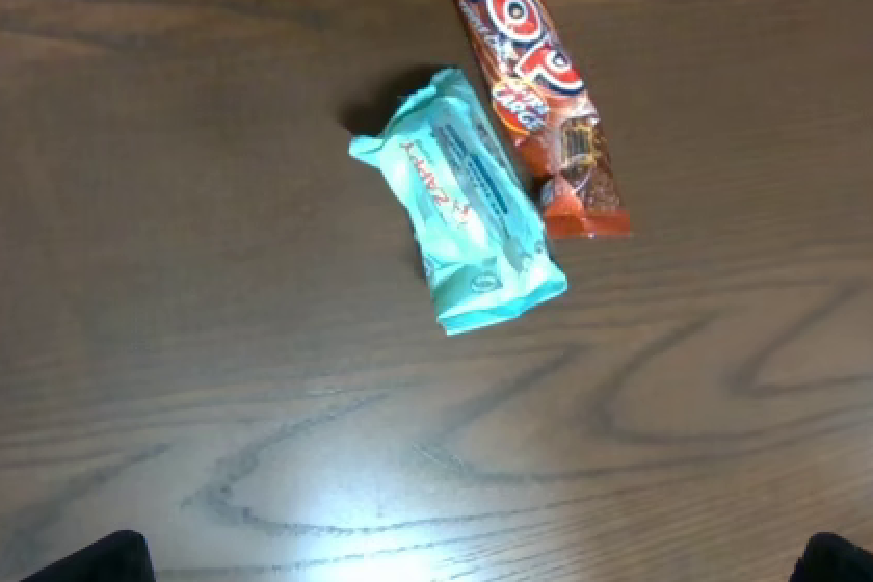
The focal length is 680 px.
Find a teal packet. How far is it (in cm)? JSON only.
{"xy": [437, 154], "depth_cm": 30.2}
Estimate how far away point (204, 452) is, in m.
0.33
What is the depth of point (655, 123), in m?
0.38
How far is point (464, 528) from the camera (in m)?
0.37
